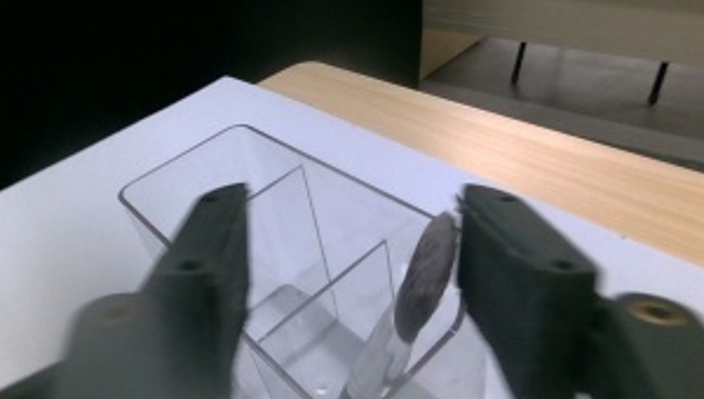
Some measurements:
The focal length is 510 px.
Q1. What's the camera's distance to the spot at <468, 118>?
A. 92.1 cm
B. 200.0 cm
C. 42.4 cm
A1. C

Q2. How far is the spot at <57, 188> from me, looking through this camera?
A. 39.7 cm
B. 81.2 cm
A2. A

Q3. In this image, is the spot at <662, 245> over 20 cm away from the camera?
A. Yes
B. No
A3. A

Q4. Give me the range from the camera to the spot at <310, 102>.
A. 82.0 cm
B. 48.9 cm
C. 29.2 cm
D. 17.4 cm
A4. B

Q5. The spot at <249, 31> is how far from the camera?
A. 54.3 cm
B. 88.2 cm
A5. B

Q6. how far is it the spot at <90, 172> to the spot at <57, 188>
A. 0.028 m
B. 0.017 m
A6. A

